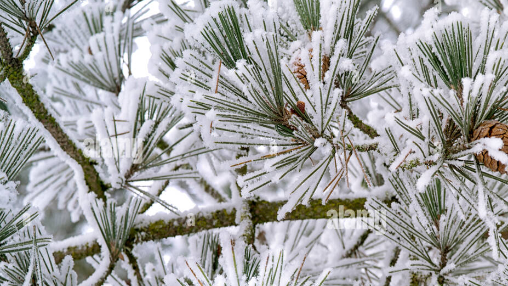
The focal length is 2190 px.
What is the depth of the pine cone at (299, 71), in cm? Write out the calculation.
Edge pixels: (296, 58), (306, 89)
Actual size ≈ 3.5 cm
Size in the image = √((306 − 296)² + (89 − 58)²) = 33 px
Distance from the camera = focal length × actual size ÷ size in the image = 2190 × 3.5 ÷ 33 = 232.3 cm
